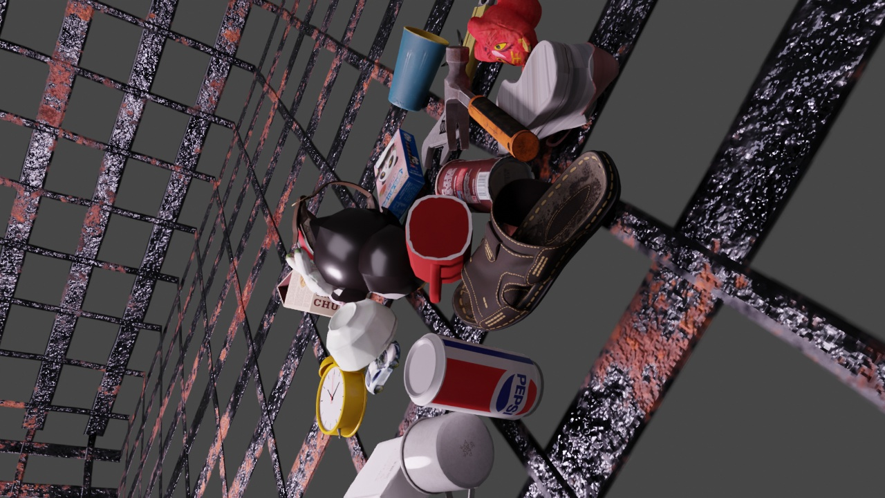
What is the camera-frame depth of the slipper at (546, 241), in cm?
68.6
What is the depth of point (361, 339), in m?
0.92
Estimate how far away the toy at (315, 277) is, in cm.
98.7
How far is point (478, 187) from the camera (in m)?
0.74
